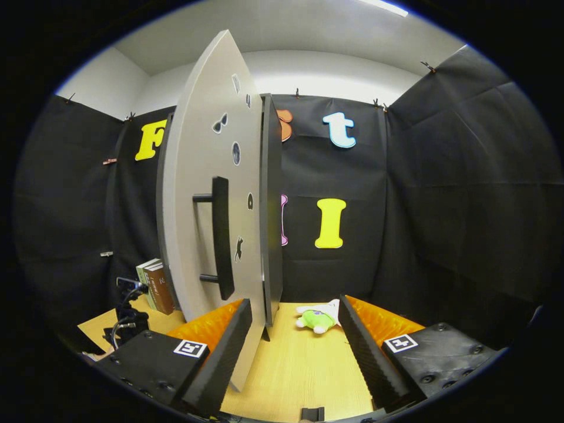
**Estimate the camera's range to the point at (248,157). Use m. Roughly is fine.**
0.36

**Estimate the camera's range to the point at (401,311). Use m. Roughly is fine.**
0.73

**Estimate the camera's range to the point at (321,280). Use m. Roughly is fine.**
1.01

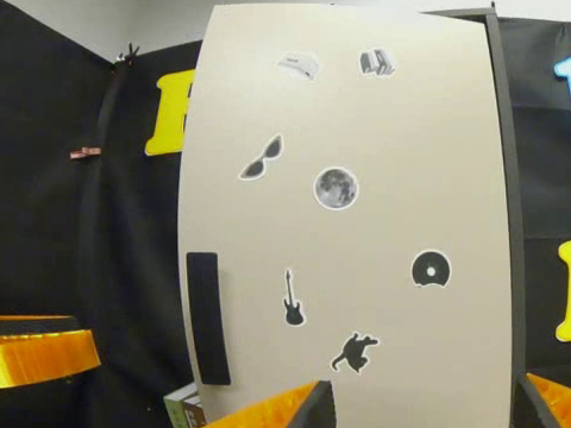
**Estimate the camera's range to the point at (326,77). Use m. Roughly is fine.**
0.41

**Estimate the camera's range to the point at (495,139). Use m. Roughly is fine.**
0.37

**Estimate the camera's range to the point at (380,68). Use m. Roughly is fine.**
0.41

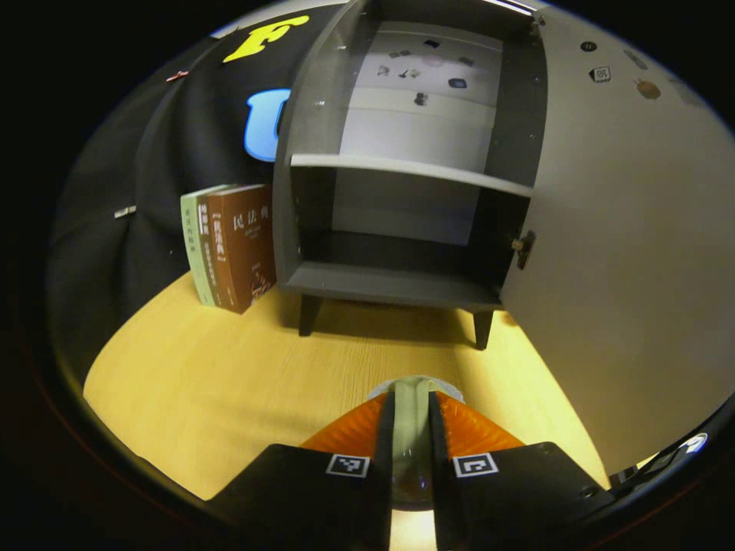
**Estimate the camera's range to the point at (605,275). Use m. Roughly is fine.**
0.14

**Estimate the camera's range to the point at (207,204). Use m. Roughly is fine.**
0.35

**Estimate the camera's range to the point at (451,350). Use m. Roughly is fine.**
0.39

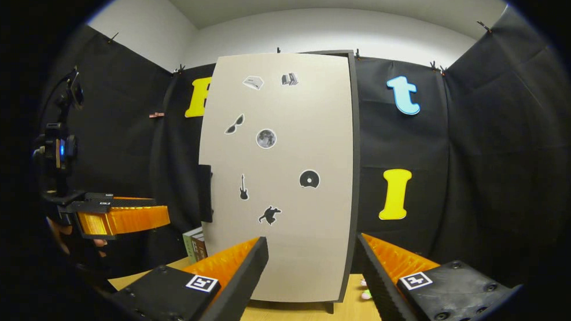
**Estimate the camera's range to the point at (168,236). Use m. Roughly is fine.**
0.89

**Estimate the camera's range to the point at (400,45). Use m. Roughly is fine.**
0.88

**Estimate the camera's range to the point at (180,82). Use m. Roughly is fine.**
1.02

